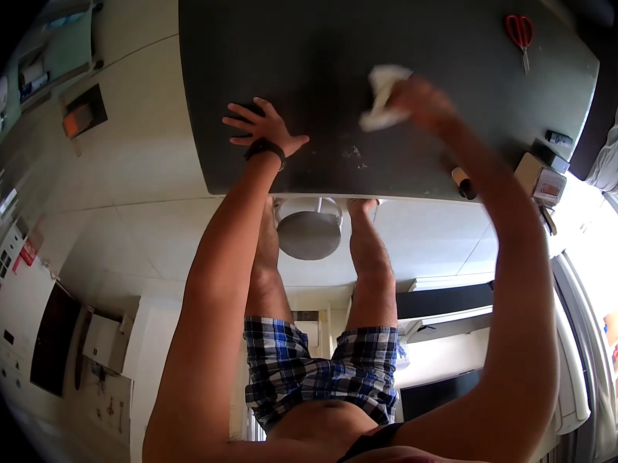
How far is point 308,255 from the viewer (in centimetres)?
106.9

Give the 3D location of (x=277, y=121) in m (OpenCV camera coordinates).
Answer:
(-0.066, -0.221, 0.440)

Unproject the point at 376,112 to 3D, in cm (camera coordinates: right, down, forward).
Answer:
(12.6, -23.1, 40.3)

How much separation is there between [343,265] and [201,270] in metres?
1.359

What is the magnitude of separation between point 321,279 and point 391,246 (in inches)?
21.54

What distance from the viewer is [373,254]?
2.411 ft

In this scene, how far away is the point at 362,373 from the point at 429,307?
1257 mm

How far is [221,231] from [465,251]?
5.457 ft

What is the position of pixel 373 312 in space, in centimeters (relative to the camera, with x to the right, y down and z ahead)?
(17.1, 22.0, 59.7)

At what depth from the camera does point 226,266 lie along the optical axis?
11.24 inches

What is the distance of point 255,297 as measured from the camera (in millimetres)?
591

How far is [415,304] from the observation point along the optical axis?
5.129 feet

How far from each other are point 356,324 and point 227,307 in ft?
1.483

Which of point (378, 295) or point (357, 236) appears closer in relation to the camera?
point (378, 295)

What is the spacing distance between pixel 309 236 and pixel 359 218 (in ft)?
0.705

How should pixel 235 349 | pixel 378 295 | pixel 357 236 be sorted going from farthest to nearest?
pixel 357 236, pixel 378 295, pixel 235 349

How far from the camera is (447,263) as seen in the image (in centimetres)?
146.5

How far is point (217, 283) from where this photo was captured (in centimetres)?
27.0

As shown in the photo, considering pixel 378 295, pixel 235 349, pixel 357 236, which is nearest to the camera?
pixel 235 349

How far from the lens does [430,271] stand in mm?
1503

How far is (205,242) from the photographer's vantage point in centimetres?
29.8
